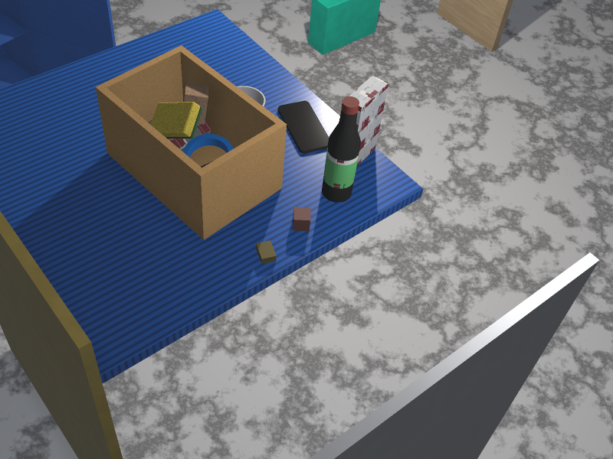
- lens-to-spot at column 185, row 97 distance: 4.6 ft.
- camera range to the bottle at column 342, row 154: 4.5 ft.
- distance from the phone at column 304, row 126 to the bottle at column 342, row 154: 0.8 ft.
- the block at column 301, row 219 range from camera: 4.6 ft.
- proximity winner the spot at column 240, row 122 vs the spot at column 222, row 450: The spot at column 240, row 122.
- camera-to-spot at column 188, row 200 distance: 4.4 ft.
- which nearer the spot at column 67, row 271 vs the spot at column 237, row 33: The spot at column 67, row 271.
